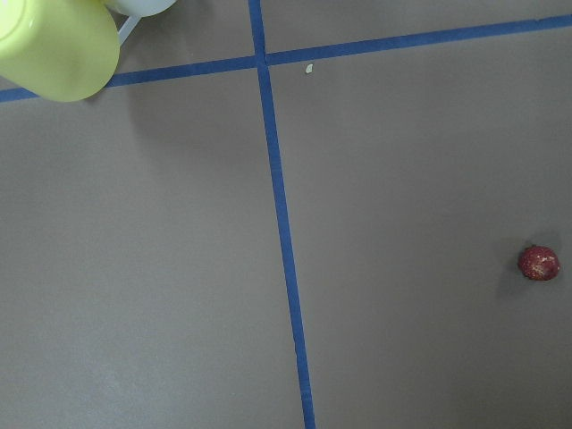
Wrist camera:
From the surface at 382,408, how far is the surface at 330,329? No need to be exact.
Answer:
approximately 0.09 meters
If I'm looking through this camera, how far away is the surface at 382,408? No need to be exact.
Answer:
approximately 0.39 meters
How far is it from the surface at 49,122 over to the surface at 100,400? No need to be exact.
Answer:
approximately 0.26 meters
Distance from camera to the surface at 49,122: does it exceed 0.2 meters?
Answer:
yes
